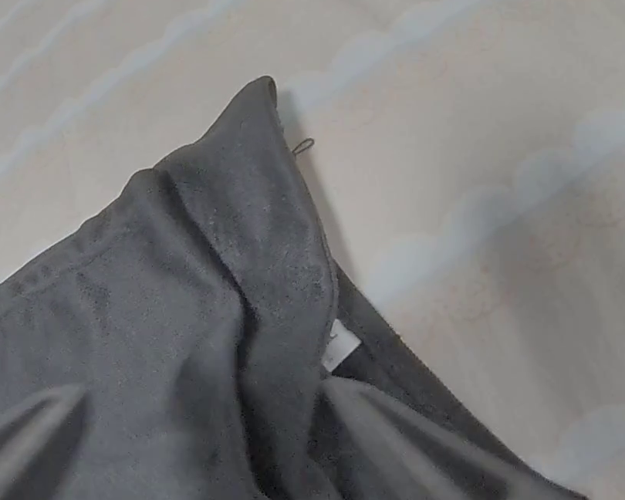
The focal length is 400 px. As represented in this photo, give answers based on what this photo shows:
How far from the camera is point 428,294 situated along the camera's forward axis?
12.9 cm

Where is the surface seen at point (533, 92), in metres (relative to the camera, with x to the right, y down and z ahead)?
(0.083, -0.053, 0.136)

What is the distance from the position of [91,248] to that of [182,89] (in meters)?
0.083

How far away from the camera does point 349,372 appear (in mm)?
124

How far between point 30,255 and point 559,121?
0.749 feet

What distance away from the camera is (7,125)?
18.6cm

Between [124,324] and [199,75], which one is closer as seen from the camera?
[124,324]

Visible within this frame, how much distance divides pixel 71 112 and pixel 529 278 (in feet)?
0.707

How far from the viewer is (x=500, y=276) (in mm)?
126

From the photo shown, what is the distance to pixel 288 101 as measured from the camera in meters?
0.153

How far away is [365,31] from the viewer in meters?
0.154

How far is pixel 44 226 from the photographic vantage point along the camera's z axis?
162 mm

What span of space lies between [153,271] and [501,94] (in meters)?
0.144

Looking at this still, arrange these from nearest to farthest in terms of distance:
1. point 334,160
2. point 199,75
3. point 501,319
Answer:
1. point 501,319
2. point 334,160
3. point 199,75

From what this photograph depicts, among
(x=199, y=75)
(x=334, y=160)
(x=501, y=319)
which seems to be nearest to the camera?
(x=501, y=319)

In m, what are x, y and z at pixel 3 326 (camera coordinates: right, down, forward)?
(-0.139, 0.041, 0.149)

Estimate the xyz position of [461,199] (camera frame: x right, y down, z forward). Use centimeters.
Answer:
(4.9, -1.5, 13.3)

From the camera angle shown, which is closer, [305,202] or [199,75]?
[305,202]

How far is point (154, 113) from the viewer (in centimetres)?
16.5

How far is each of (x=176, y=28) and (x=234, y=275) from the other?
132mm

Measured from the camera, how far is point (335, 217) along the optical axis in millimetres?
140

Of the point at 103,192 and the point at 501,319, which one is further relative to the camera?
the point at 103,192

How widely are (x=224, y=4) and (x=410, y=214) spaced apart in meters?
0.136
